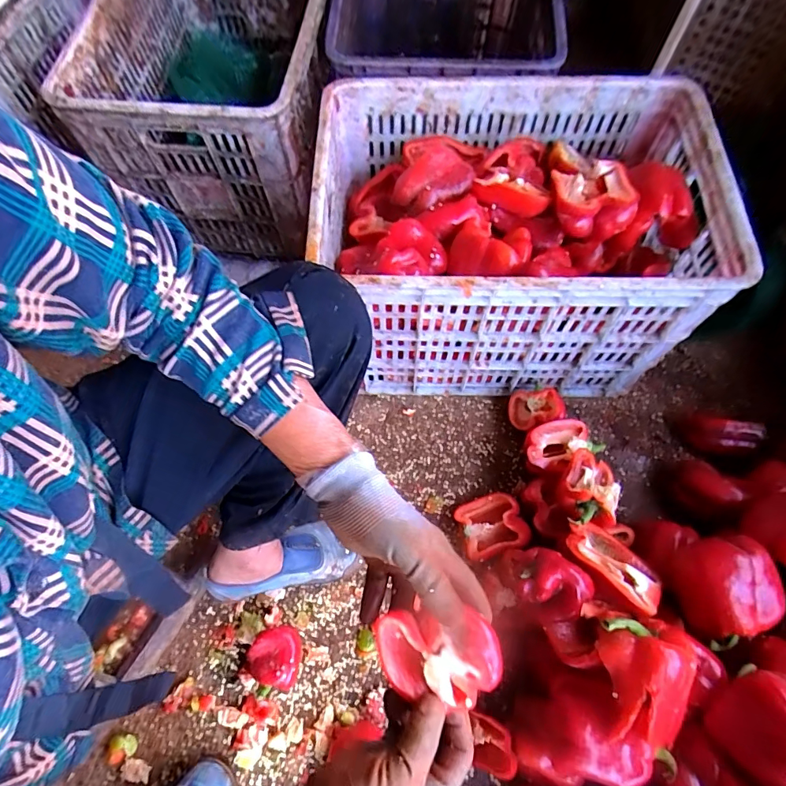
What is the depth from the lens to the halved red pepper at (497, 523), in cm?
65.1
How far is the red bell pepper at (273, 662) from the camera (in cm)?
59.3
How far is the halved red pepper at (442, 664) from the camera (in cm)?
33.6
